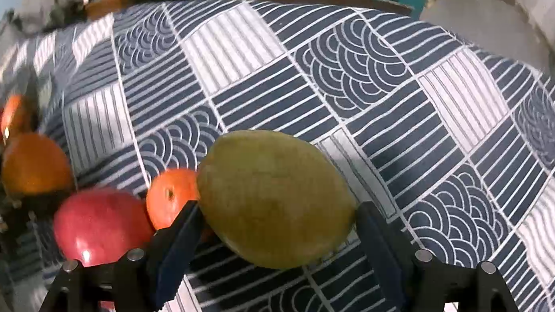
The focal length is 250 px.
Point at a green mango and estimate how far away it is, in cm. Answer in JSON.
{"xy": [275, 199], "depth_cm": 9.6}
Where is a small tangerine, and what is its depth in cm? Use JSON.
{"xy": [170, 197], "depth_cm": 12.1}
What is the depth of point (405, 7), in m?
0.310
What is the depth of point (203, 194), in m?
0.106
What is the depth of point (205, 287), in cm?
13.3
